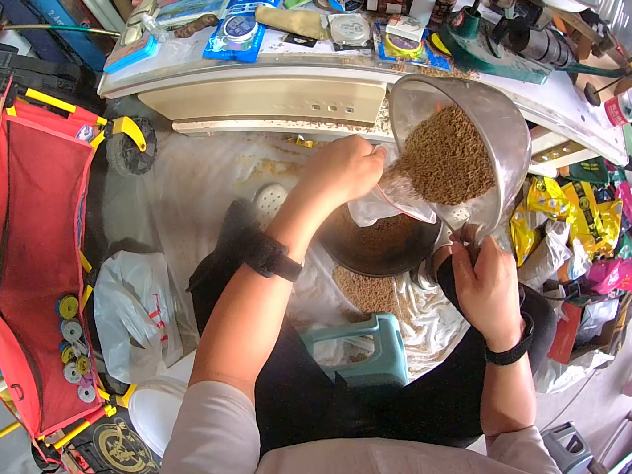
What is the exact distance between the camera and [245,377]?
0.257m

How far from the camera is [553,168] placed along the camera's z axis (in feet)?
2.012

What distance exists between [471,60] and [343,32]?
210 mm

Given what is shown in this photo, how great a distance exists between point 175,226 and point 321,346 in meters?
0.622

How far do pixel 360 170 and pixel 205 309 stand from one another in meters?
0.235

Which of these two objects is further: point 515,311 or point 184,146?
point 184,146

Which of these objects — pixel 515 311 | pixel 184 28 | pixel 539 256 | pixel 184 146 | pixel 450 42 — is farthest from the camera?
pixel 184 146

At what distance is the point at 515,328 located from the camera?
222 millimetres

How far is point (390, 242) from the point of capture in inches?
30.13

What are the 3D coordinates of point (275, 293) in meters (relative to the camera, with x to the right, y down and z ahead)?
(-0.040, 0.057, 0.268)

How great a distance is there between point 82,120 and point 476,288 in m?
0.926

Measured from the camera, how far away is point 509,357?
222 millimetres

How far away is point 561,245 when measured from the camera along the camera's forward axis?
61.8cm

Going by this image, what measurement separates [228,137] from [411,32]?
64.5cm

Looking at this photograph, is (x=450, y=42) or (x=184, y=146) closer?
(x=450, y=42)

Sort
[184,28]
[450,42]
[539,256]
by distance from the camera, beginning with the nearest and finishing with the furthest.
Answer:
1. [450,42]
2. [184,28]
3. [539,256]

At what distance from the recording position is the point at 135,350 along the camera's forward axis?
0.687 metres

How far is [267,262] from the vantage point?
9.96 inches

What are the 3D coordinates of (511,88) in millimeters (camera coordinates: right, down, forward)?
(343, -263, 333)

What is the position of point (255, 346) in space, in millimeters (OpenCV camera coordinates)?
(-63, 114, 262)

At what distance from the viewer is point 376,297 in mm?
784

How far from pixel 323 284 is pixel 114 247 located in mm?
824
